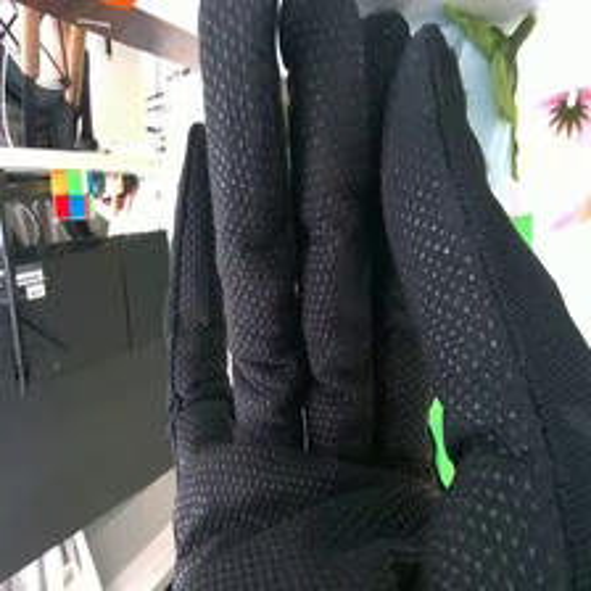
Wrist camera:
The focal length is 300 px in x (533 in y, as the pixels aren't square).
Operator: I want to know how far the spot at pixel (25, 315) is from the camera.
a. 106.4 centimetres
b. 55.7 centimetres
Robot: b.
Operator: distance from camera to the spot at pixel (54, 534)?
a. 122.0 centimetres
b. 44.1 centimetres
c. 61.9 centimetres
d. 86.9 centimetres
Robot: c.
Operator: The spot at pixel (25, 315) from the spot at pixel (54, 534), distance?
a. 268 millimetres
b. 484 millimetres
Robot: a.
